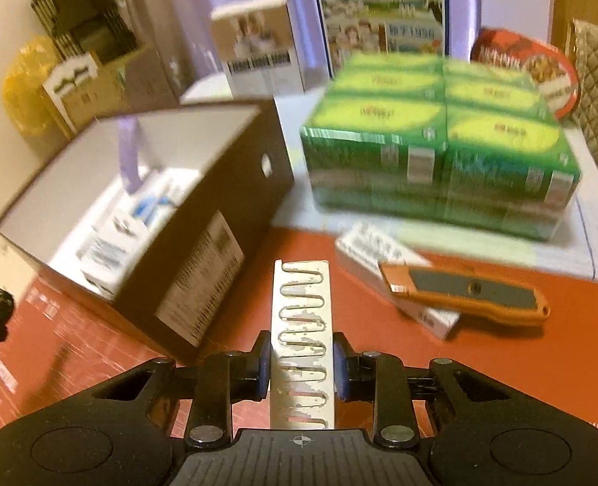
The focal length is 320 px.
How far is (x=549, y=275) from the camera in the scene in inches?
9.86

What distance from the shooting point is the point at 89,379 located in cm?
26.7

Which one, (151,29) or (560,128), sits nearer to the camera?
(560,128)

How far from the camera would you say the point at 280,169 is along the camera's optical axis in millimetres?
352

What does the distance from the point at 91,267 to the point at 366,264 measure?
0.286 m

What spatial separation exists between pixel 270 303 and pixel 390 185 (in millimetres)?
156

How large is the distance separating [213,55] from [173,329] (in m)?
1.736

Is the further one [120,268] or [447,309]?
[120,268]

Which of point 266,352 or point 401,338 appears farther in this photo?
point 401,338

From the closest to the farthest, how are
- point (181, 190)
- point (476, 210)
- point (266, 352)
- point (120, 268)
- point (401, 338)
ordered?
point (266, 352), point (401, 338), point (476, 210), point (120, 268), point (181, 190)

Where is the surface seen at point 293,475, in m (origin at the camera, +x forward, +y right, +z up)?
(0.045, -0.001, -0.039)

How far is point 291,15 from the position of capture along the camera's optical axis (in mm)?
444

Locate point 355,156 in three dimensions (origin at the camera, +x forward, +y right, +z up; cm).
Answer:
(28.5, 5.0, 7.9)

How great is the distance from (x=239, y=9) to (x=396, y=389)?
0.575 metres

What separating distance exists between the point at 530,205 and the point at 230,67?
0.508m

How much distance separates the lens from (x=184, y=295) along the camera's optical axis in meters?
0.242

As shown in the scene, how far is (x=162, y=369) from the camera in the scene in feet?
0.269

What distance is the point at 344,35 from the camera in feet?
1.621

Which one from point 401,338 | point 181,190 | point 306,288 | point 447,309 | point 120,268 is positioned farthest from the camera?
point 181,190

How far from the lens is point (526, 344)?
0.712ft

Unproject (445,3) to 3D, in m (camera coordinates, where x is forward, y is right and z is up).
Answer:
(0.367, 0.224, 0.377)

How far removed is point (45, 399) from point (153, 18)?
1.905 metres

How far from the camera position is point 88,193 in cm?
45.9
